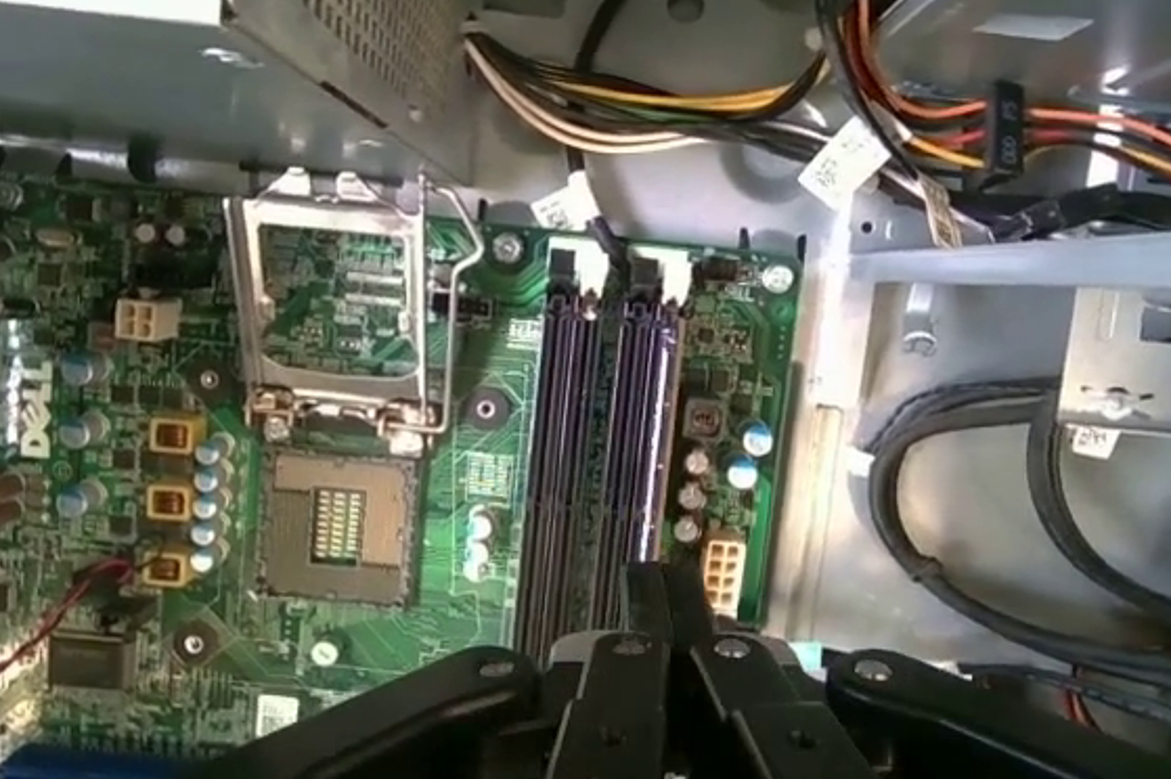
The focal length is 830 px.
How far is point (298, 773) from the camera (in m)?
0.085
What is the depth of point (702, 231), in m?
0.228
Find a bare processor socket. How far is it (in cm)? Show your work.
Pixel: (340, 520)
Opposite edges: (266, 520), (414, 534)
Apparent size = sqrt((414 - 266)^2 + (534 - 520)^2) = 149 px
True size ≈ 4.0 cm
Distance = focal length * true size / apparent size = 830 * 4.0 / 149 = 22.3 cm
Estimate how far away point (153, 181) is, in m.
0.224
